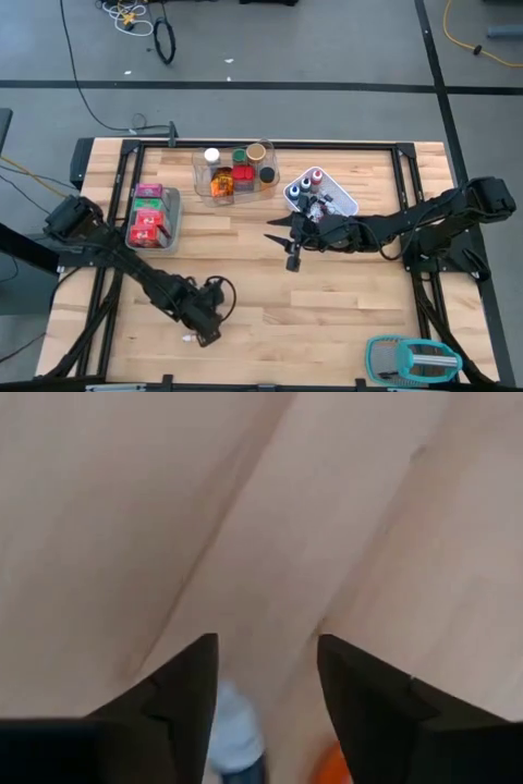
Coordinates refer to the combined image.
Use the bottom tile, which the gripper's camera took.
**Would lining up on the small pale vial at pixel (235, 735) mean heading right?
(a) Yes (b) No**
b

